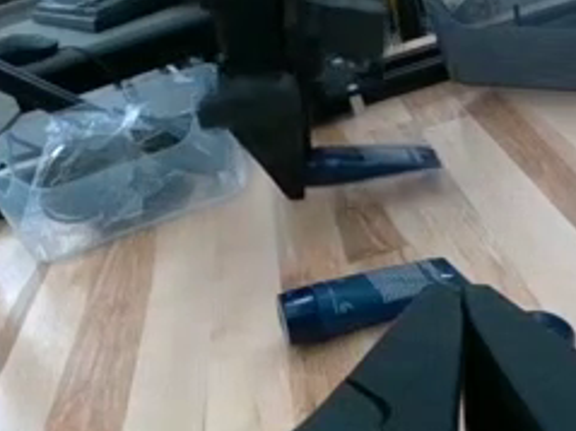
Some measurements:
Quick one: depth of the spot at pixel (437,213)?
Around 51.4 centimetres.
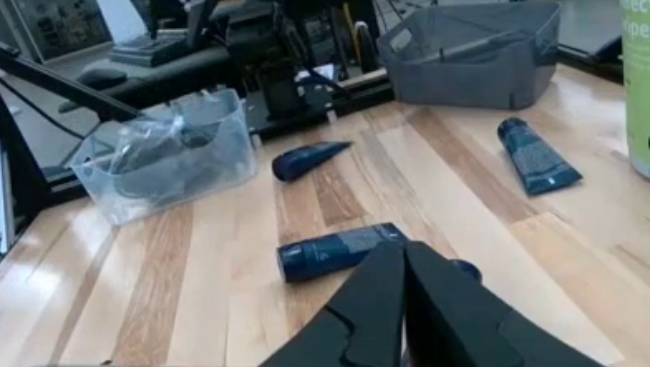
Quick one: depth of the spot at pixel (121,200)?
Around 61.9 centimetres.
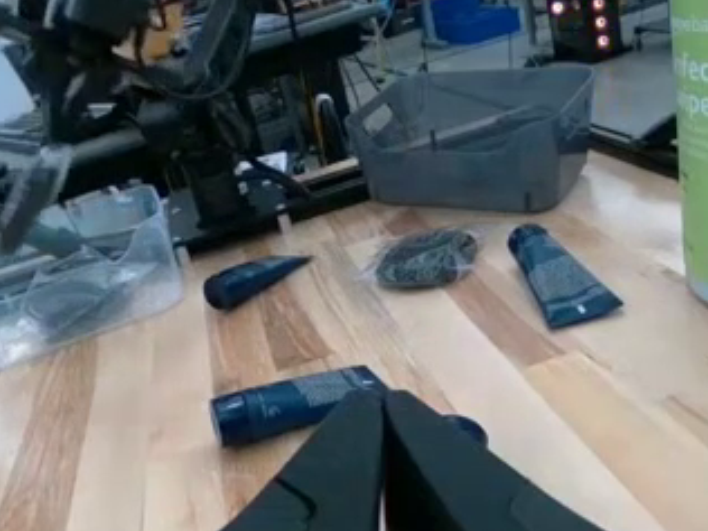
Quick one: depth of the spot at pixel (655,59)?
Around 435.6 centimetres.
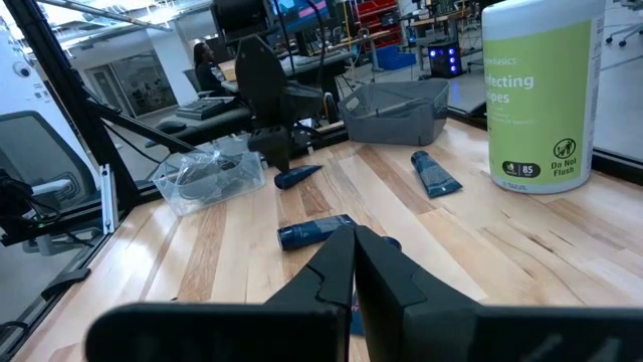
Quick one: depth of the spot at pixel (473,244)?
Around 34.5 centimetres.
